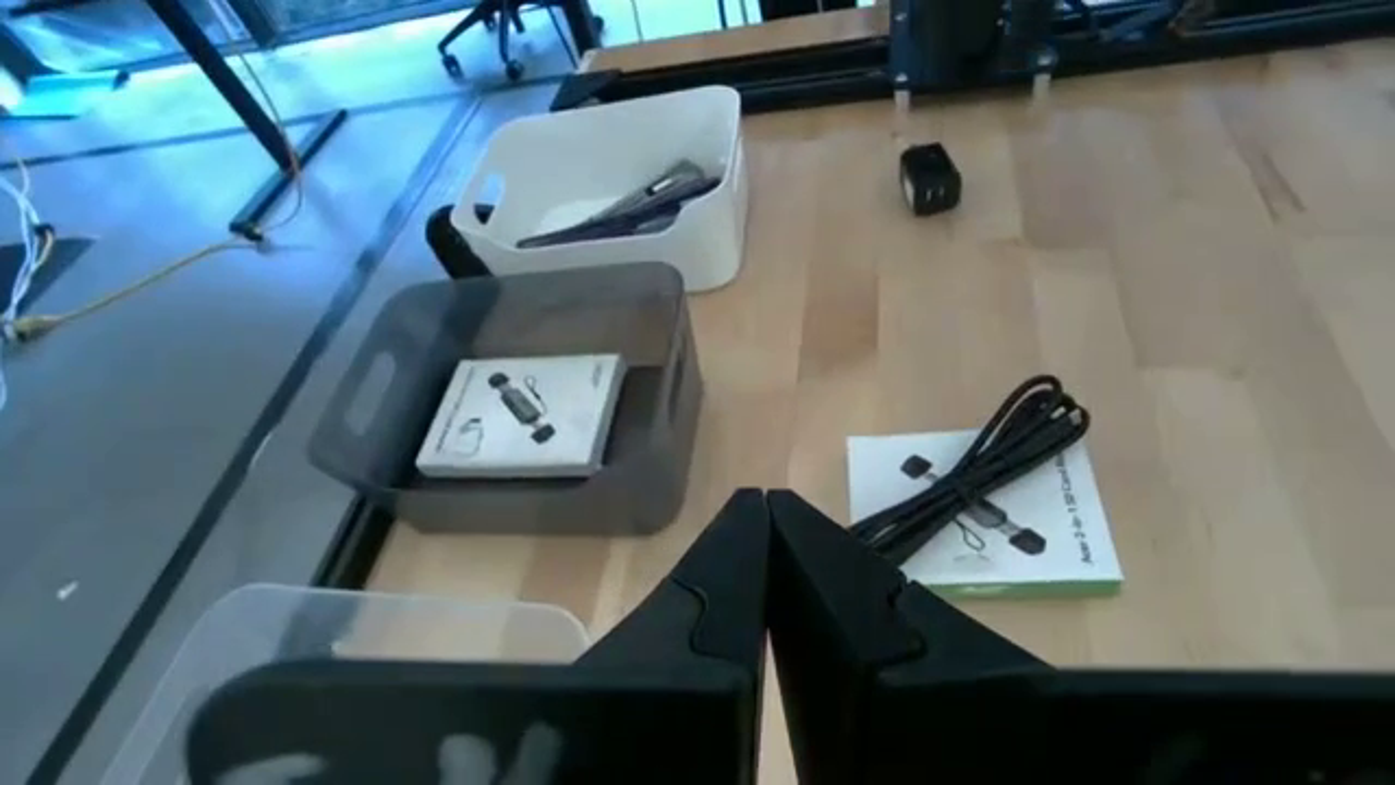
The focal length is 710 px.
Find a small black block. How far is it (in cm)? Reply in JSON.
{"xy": [931, 184], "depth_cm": 48.1}
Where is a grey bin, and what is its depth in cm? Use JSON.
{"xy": [598, 308], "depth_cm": 43.9}
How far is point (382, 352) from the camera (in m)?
0.43
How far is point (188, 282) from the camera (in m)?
2.48
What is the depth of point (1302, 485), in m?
0.33
